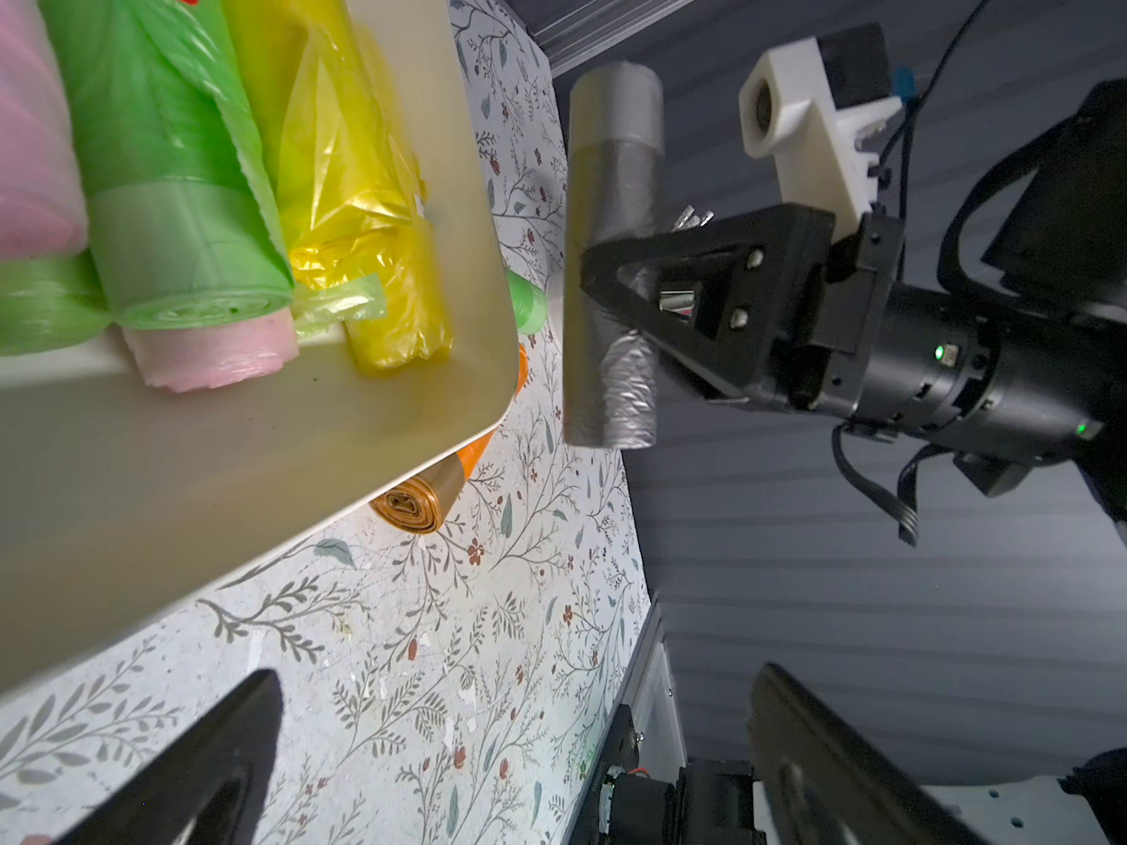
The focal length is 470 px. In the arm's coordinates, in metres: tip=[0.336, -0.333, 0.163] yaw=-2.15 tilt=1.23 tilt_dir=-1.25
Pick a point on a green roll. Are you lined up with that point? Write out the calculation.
Green roll: at (186, 233)
Where the gripper would land, going straight down: (150, 658)
Offset right in the image ≈ -0.054 m, after correcting for the viewing angle (in raw pixels, the point is right of the landing spot)
Offset up in the image ≈ 0.093 m
Image right, in the arm's axes = (cos(yaw), sin(yaw)) = (cos(-2.15), sin(-2.15)) = (-0.547, -0.837)
Image up, in the arm's axes = (-sin(yaw), cos(yaw)) = (0.837, -0.547)
Move = offset right × image right + offset up × image up = -0.054 × (-0.547, -0.837) + 0.093 × (0.837, -0.547) = (0.107, -0.006) m
Goal = tip + move = (0.336, -0.333) + (0.107, -0.006) = (0.443, -0.339) m
Length of the move = √(0.107² + (-0.006)²) = 0.107 m
Lined up (within 0.02 m)? 0.107 ≥ 0.02, so no
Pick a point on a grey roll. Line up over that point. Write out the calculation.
Grey roll: at (618, 95)
Where the gripper would land, going straight down: (150, 658)
Offset right in the image ≈ 0.040 m
Offset up in the image ≈ 0.187 m
Image right, in the arm's axes = (cos(yaw), sin(yaw)) = (cos(-2.15), sin(-2.15)) = (-0.547, -0.837)
Image up, in the arm's axes = (-sin(yaw), cos(yaw)) = (0.837, -0.547)
Move = offset right × image right + offset up × image up = 0.040 × (-0.547, -0.837) + 0.187 × (0.837, -0.547) = (0.135, -0.136) m
Goal = tip + move = (0.336, -0.333) + (0.135, -0.136) = (0.471, -0.469) m
Length of the move = √(0.135² + (-0.136)²) = 0.192 m
Lined up before the move (within 0.02 m)? 0.192 ≥ 0.02, so no
